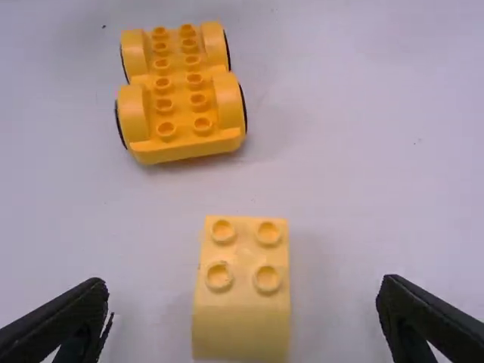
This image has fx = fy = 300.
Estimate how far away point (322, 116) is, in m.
0.169
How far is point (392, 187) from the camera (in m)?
0.143
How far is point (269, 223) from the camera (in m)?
0.107
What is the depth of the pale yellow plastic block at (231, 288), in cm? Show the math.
Actual span ≈ 3.0 cm
Edge pixels: (196, 287), (289, 290)
Span in pixels = √((289 - 196)² + (290 - 287)²) = 93 px
Depth = focal length × actual span / span in pixels = 300 × 3.0 / 93 = 9.7 cm
